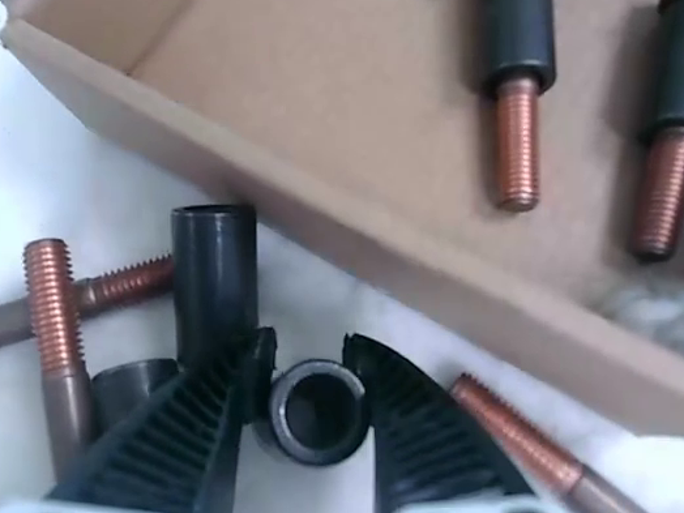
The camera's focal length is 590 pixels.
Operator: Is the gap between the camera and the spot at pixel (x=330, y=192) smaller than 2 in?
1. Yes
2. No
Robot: 2
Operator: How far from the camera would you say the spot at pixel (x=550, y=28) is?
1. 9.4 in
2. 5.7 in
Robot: 2
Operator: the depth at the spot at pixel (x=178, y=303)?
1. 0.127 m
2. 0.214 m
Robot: 1
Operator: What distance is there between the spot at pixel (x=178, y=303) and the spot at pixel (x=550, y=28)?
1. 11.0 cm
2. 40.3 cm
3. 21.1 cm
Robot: 1
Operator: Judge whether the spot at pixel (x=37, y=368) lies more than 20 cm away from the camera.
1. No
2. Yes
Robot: 1
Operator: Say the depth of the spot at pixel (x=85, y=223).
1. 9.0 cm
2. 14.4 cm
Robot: 2
